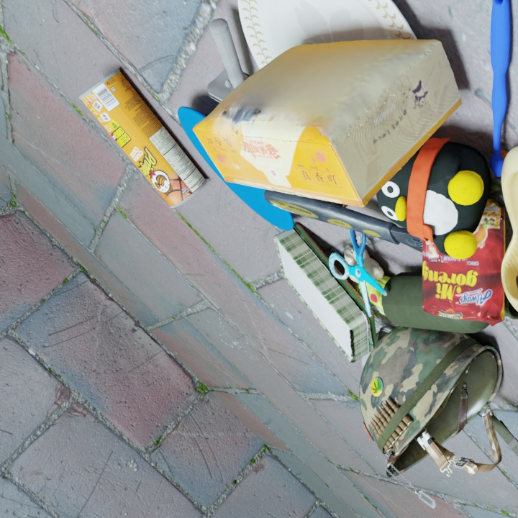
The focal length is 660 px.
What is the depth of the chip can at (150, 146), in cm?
104.4
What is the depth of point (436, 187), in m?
0.568
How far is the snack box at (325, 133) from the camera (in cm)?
57.8
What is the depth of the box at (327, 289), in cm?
97.6
